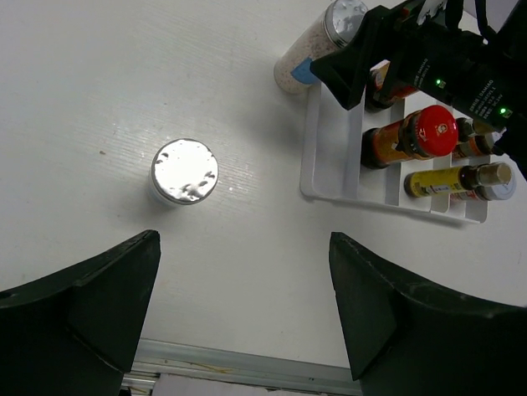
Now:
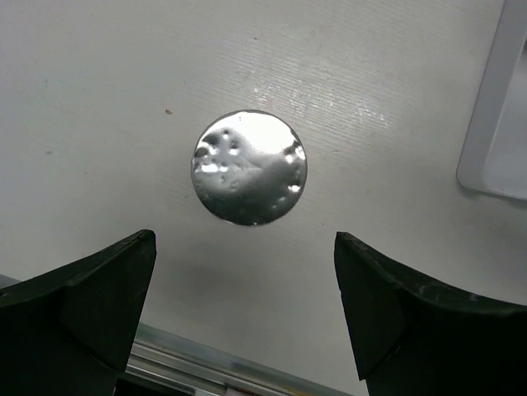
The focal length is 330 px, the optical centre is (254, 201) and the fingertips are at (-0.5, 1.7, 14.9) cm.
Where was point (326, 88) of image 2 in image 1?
[215, 136]
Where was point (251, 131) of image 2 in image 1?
[189, 152]
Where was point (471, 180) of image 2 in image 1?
[308, 190]
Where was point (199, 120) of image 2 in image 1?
[127, 159]
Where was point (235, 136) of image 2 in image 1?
[180, 154]
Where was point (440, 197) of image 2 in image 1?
[292, 202]
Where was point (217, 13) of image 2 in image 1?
[137, 86]
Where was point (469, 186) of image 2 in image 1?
[308, 194]
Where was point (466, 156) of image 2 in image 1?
[302, 175]
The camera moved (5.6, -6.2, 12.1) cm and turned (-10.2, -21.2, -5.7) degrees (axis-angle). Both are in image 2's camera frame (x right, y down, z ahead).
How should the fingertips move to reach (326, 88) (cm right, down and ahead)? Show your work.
In image 1: (215, 136)
Lens distortion: small, but the parallax is too slight for a reliable depth
Depth ≈ 29.6 cm
Right of the camera = (x - centre x) · depth / focal length = (326 - 254) · 29.6 / 330 = 6.5 cm
Down from the camera = (y - centre y) · depth / focal length = (88 - 201) · 29.6 / 330 = -10.1 cm
From the fingertips = (right, down, depth) - fingertips = (6.5, -10.1, 29.6) - (-0.5, 1.7, 14.9) = (7.0, -11.8, 14.7) cm
Between the fingers? no
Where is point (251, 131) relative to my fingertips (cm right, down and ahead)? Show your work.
In image 1: (189, 152)
Lens distortion: small
With the camera's turn undone = (189, 152) rotated by (10.2, 21.2, 5.7) degrees = (321, 89)
Disparity in x = 321 - 251 = 70 px
Pixels from centre = 321 - 254 = 67 px
Depth = (focal length · move right - pixels from centre · move ahead) / disparity = (330 · 5.6 - 67 · 12.1) / 70 = (1848 - 810.7) / 70 = 1037.3 / 70 = 14.8 cm
Right of the camera = (x - centre x) · depth / focal length = (251 - 254) · 14.8 / 330 = -0.1 cm
Down from the camera = (y - centre y) · depth / focal length = (131 - 201) · 14.8 / 330 = -3.1 cm
From the fingertips = (right, down, depth) - fingertips = (-0.1, -3.1, 14.8) - (-0.5, 1.7, 14.9) = (0.4, -4.8, -0.1) cm
Between the fingers? no
